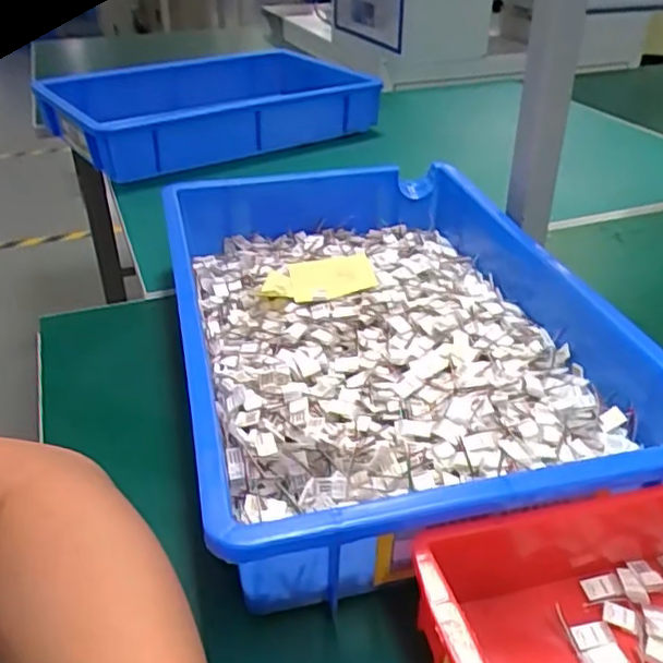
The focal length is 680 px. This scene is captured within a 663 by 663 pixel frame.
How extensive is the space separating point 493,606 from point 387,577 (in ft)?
0.187

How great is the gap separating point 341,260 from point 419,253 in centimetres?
7.9

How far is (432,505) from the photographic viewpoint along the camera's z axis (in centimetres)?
31.7

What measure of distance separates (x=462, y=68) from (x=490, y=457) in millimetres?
1033

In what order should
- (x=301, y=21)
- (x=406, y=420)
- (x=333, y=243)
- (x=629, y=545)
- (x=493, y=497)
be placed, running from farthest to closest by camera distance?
(x=301, y=21) → (x=333, y=243) → (x=406, y=420) → (x=629, y=545) → (x=493, y=497)

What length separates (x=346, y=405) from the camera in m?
0.451

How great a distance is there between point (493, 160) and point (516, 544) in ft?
2.884

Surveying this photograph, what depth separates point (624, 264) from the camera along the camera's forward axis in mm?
712

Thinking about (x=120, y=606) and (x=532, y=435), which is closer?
(x=120, y=606)

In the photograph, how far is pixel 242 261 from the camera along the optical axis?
63.1 centimetres

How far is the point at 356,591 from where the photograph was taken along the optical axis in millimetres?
360

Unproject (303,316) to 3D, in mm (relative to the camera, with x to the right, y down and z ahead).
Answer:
(-22, -11, 529)

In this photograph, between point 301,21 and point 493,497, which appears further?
point 301,21

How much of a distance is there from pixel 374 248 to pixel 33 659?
45.9 centimetres

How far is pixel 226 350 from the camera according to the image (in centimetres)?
48.9

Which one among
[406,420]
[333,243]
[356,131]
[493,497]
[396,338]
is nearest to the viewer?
[493,497]

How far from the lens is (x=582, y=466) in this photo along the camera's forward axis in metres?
0.335

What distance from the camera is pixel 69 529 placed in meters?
0.315

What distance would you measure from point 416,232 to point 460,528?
15.63 inches

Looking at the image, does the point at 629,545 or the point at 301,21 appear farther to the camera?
the point at 301,21

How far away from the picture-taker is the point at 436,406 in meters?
0.441

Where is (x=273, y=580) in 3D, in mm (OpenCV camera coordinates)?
(-29, 123, 335)

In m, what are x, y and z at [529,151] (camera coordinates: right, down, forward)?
(0.185, -0.169, 0.634)
